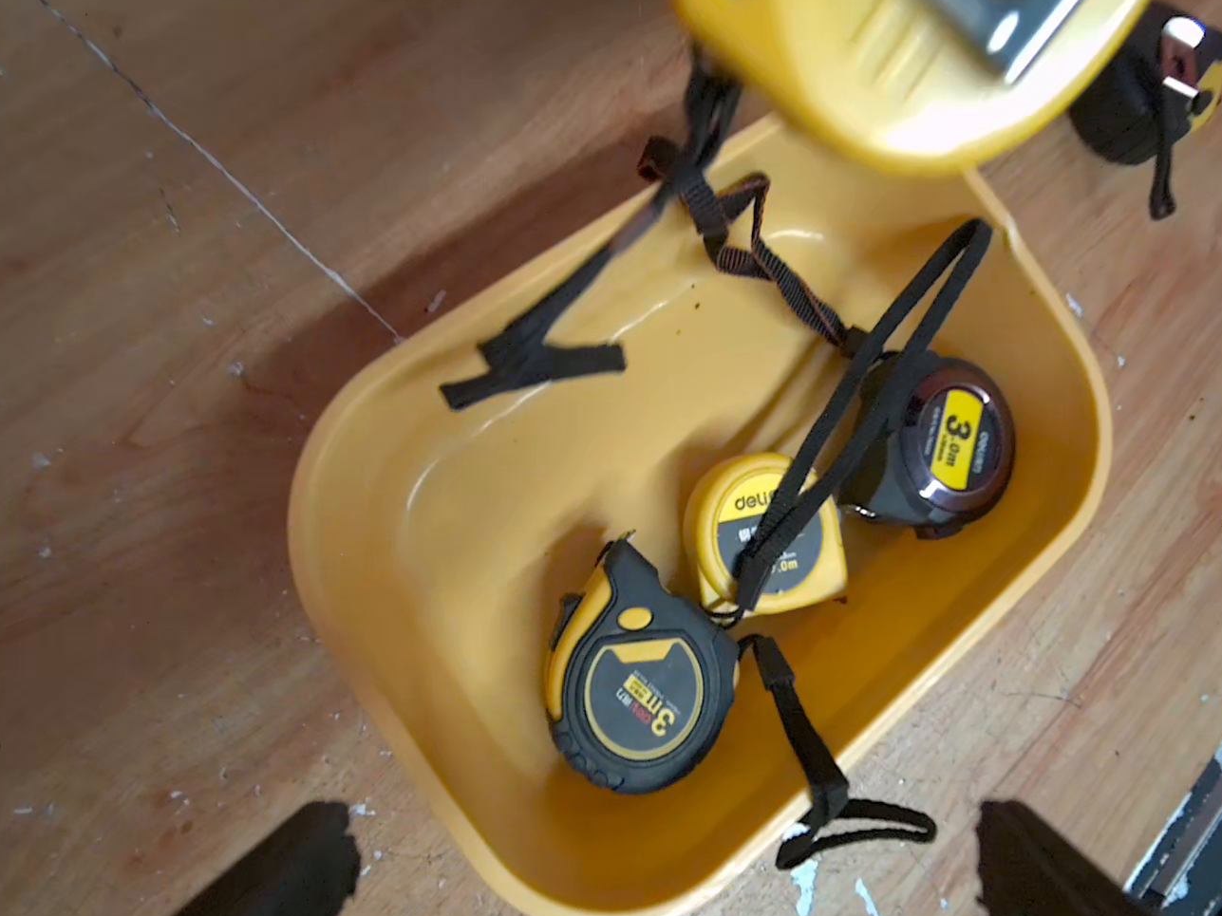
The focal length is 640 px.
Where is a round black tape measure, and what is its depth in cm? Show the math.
Pixel: (931, 477)
Edges: (900, 523), (995, 382)
Span in pixels = √((995 - 900)² + (523 - 382)²) = 170 px
Physical span ≈ 6.5 cm
Distance from the camera = focal length × physical span / span in pixels = 640 × 6.5 / 170 = 24.5 cm
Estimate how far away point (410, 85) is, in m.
0.26
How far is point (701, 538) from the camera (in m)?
0.23
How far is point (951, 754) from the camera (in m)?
0.27
